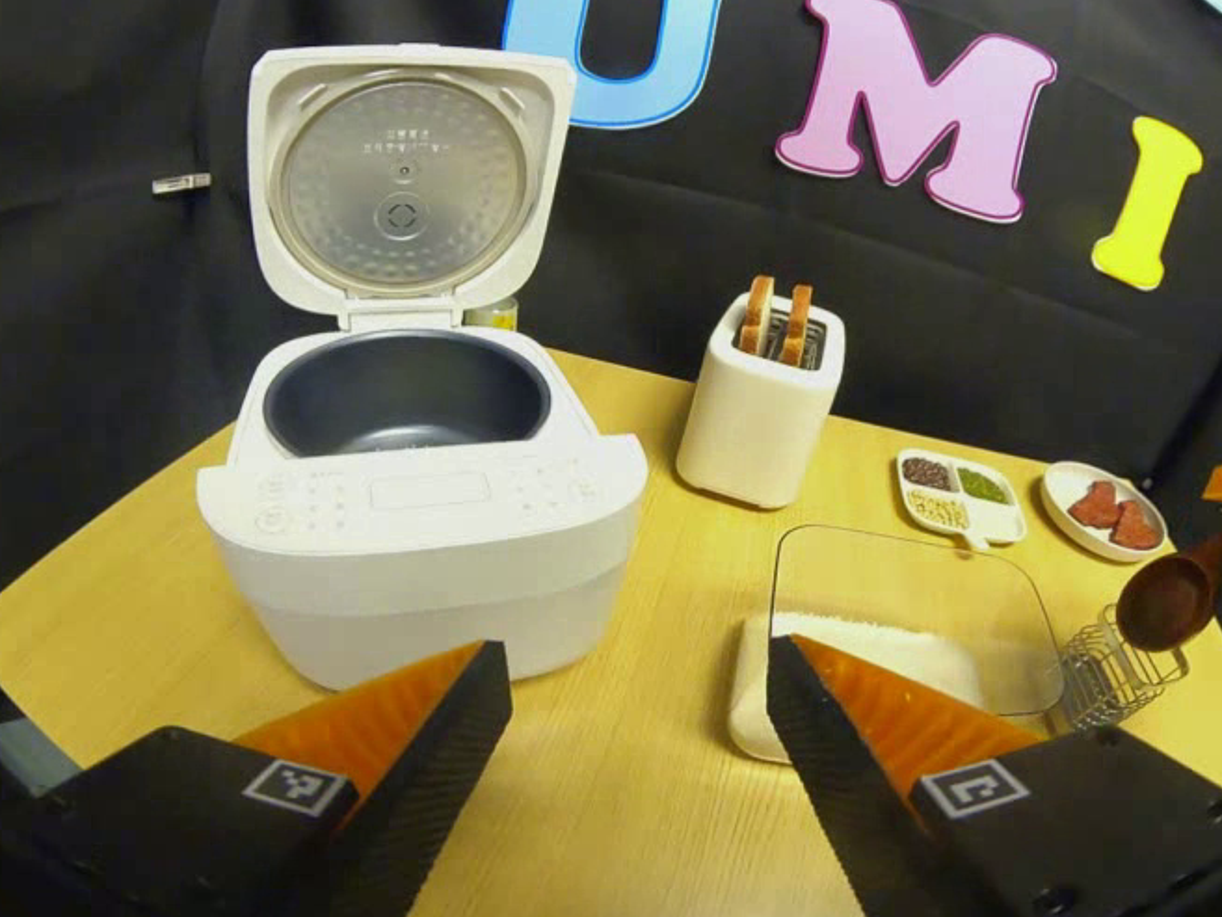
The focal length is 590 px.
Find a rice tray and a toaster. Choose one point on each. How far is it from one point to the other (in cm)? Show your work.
Rice tray: at (906, 592), depth ~ 46.9 cm
Toaster: at (757, 402), depth ~ 50.8 cm
Offset across the image ~ 24.3 cm
Depth offset = 50.8 - 46.9 = 3.9 cm
Distance = sqrt(offset across the image**2 + depth offset**2) = sqrt(24.3**2 + 3.9**2) = 24.6 cm
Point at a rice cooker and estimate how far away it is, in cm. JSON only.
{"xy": [413, 518], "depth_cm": 23.6}
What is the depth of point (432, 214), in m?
0.44
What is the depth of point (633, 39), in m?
0.66
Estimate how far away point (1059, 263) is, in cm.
67.4
